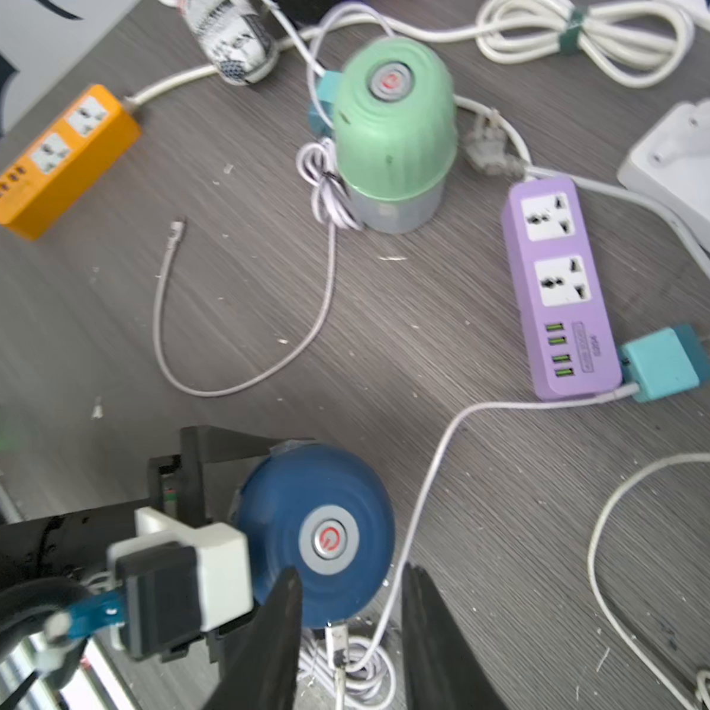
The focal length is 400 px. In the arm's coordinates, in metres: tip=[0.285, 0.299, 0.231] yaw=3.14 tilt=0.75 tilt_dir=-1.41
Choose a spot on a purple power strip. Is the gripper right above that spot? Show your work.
Purple power strip: pixel (559, 283)
Where the gripper would land: (405, 511)
Gap right in the picture ≈ 0.118 m
Gap up in the picture ≈ 0.152 m
Picture right, in the arm's axes = (cos(yaw), sin(yaw)) = (cos(3.14), sin(3.14)) = (-1.000, 0.002)
Picture up, in the arm's axes = (-sin(yaw), cos(yaw)) = (-0.002, -1.000)
Move = gap right · picture right + gap up · picture up = 0.118 · (-1.000, 0.002) + 0.152 · (-0.002, -1.000) = (-0.118, -0.152) m
Goal = tip + move = (0.285, 0.299) + (-0.118, -0.152) = (0.167, 0.147) m
Length of the move = √((-0.118)² + (-0.152)²) = 0.192 m
Lined up (within 0.02 m)? 0.192 ≥ 0.02, so no
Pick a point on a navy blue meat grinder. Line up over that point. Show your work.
Navy blue meat grinder: pixel (316, 534)
Where the gripper would land: (405, 511)
Gap right in the picture ≈ -0.044 m
Gap up in the picture ≈ -0.004 m
Picture right, in the arm's axes = (cos(yaw), sin(yaw)) = (cos(3.14), sin(3.14)) = (-1.000, 0.002)
Picture up, in the arm's axes = (-sin(yaw), cos(yaw)) = (-0.002, -1.000)
Move = gap right · picture right + gap up · picture up = -0.044 · (-1.000, 0.002) + (-0.004) · (-0.002, -1.000) = (0.044, 0.004) m
Goal = tip + move = (0.285, 0.299) + (0.044, 0.004) = (0.329, 0.303) m
Length of the move = √(0.044² + 0.004²) = 0.044 m
Lined up already (within 0.02 m)? 0.044 ≥ 0.02, so no
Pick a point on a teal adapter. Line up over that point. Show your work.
Teal adapter: pixel (664, 364)
Where the gripper would land: (405, 511)
Gap right in the picture ≈ 0.182 m
Gap up in the picture ≈ 0.094 m
Picture right, in the arm's axes = (cos(yaw), sin(yaw)) = (cos(3.14), sin(3.14)) = (-1.000, 0.002)
Picture up, in the arm's axes = (-sin(yaw), cos(yaw)) = (-0.002, -1.000)
Move = gap right · picture right + gap up · picture up = 0.182 · (-1.000, 0.002) + 0.094 · (-0.002, -1.000) = (-0.182, -0.094) m
Goal = tip + move = (0.285, 0.299) + (-0.182, -0.094) = (0.103, 0.205) m
Length of the move = √((-0.182)² + (-0.094)²) = 0.205 m
Lined up already (within 0.02 m)? 0.205 ≥ 0.02, so no
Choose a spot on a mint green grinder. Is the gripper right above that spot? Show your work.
Mint green grinder: pixel (393, 123)
Where the gripper would land: (405, 511)
Gap right in the picture ≈ 0.004 m
Gap up in the picture ≈ 0.221 m
Picture right, in the arm's axes = (cos(yaw), sin(yaw)) = (cos(3.14), sin(3.14)) = (-1.000, 0.002)
Picture up, in the arm's axes = (-sin(yaw), cos(yaw)) = (-0.002, -1.000)
Move = gap right · picture right + gap up · picture up = 0.004 · (-1.000, 0.002) + 0.221 · (-0.002, -1.000) = (-0.004, -0.221) m
Goal = tip + move = (0.285, 0.299) + (-0.004, -0.221) = (0.281, 0.078) m
Length of the move = √((-0.004)² + (-0.221)²) = 0.221 m
Lined up (within 0.02 m)? 0.221 ≥ 0.02, so no
